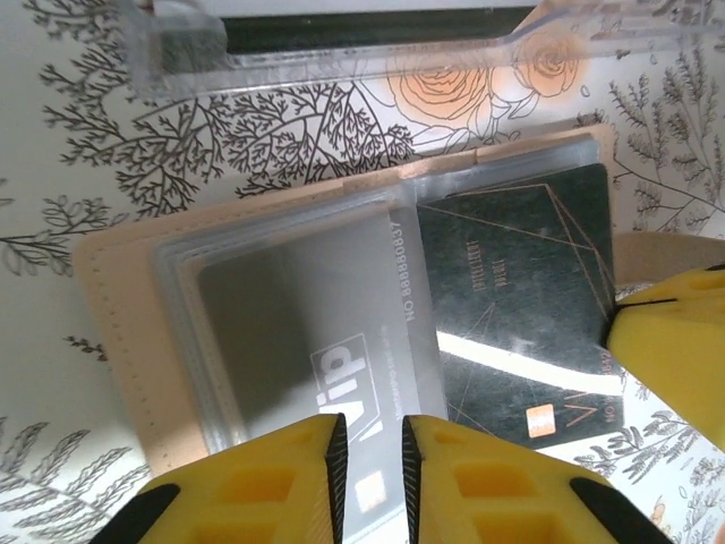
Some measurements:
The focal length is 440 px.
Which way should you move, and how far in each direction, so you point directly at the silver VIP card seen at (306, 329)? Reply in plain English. Lining up the fingers on the silver VIP card seen at (306, 329) means moving them 16 mm to the left and 15 mm up.
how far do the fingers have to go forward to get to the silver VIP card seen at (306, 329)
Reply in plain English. The approach depth from the fingertips to the silver VIP card seen at (306, 329) is about 18 mm.
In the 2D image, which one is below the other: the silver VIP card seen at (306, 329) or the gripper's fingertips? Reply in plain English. The gripper's fingertips appear below the silver VIP card seen at (306, 329) in the 2D image.
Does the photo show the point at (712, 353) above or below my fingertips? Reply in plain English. The point at (712, 353) appears above the fingertips in the photo.
